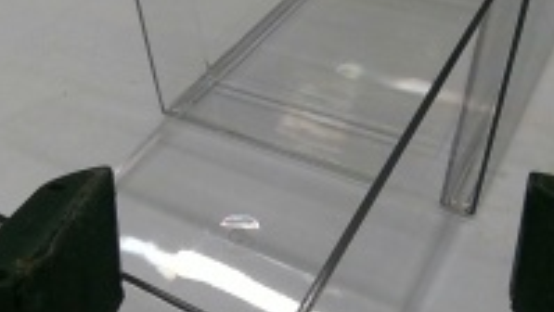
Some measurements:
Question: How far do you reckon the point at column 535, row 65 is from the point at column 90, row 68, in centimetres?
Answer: 19.3 cm

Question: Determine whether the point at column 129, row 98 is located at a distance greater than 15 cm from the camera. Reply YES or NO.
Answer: YES

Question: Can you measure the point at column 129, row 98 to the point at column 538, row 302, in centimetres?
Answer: 23.2 cm

